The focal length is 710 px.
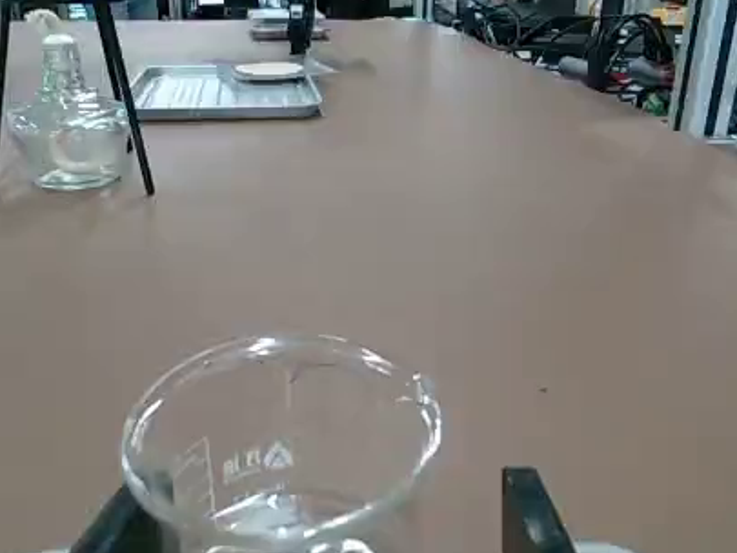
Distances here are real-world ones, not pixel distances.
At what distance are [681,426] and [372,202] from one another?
0.846ft

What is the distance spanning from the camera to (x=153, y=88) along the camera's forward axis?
0.775 m

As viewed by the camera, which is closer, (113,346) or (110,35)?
(113,346)

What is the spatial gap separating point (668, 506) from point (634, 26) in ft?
3.044

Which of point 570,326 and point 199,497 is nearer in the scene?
point 199,497

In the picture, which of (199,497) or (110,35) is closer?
(199,497)

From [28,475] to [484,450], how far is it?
145mm

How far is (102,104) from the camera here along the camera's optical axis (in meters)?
0.479

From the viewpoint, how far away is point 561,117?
2.337 ft

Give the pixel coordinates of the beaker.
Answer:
(281,495)

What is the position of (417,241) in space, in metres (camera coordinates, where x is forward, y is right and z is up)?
(0.404, 0.028, 0.021)

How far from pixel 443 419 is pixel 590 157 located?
38.8 centimetres

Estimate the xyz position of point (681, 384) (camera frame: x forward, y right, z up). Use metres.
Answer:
(0.275, 0.122, -0.042)

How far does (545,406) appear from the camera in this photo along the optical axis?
26.1 cm

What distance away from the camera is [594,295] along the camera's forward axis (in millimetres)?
345

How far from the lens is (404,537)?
19.8 centimetres

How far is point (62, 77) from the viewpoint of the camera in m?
0.462

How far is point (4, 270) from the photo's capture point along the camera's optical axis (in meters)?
0.359
